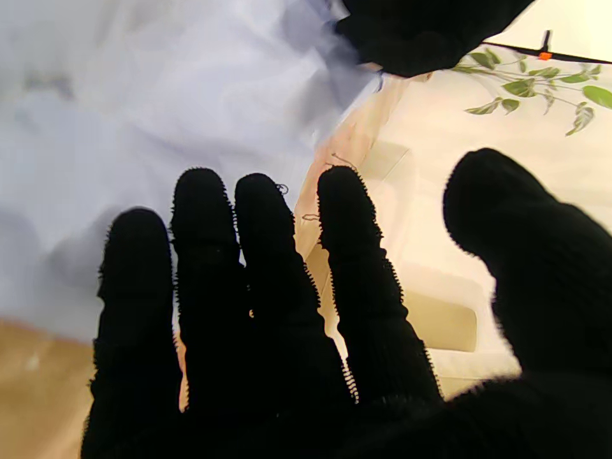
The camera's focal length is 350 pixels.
The spot at pixel x=482, y=210 sits 7 cm from the camera.
Seen from the camera, of the shirt at pixel x=83, y=128 and the spot at pixel x=137, y=284 the further one is the shirt at pixel x=83, y=128.
The distance of the shirt at pixel x=83, y=128 from the spot at pixel x=25, y=390 is about 13 cm.
Relative to the camera, the spot at pixel x=505, y=116 sits at a depth of 76 cm.
The spot at pixel x=495, y=92 and the spot at pixel x=137, y=284 sit about 94 cm from each other.
